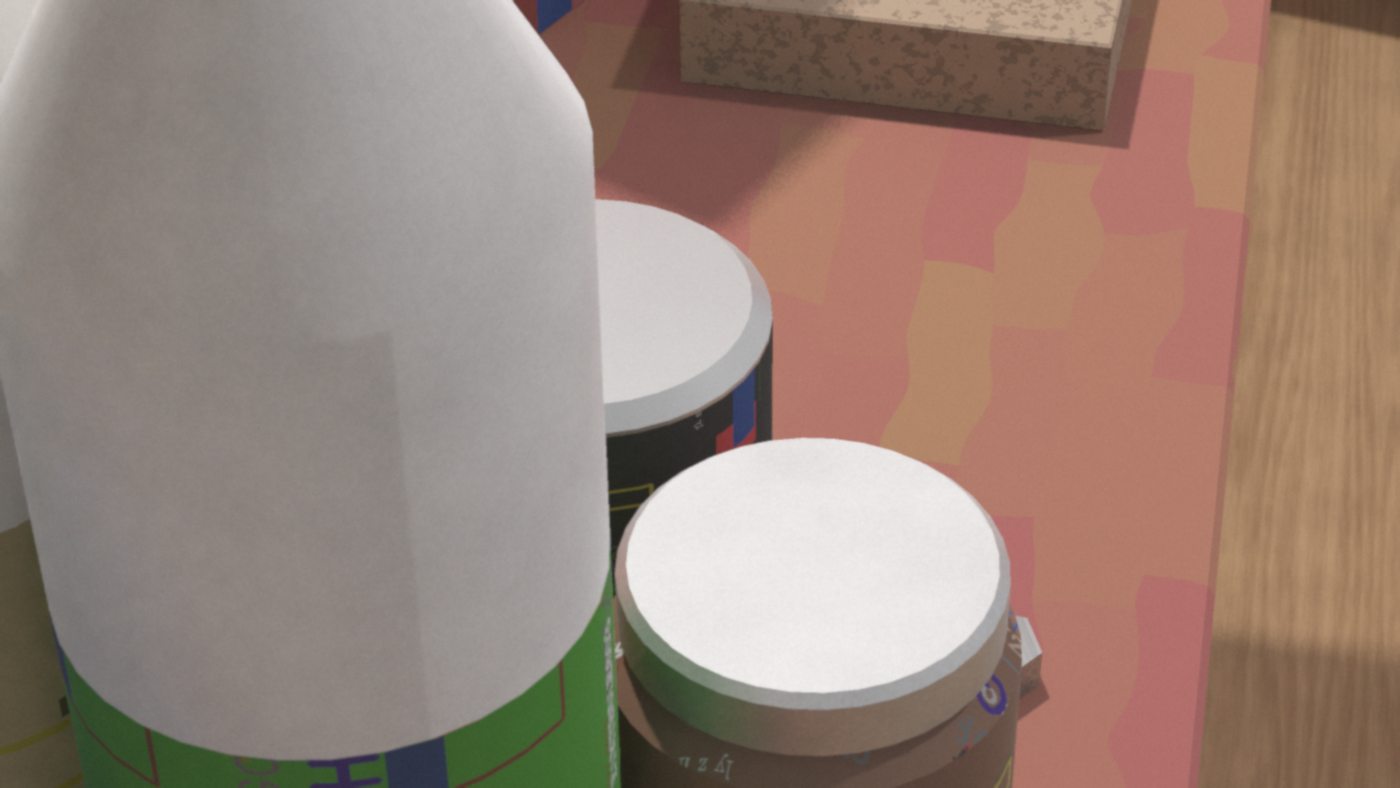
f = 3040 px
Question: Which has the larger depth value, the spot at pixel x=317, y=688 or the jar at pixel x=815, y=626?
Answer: jar at pixel x=815, y=626

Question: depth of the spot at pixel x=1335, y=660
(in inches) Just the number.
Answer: 72.0

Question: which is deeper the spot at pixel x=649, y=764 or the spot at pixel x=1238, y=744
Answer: spot at pixel x=1238, y=744

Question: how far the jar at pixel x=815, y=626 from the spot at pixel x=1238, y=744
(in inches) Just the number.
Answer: 51.5

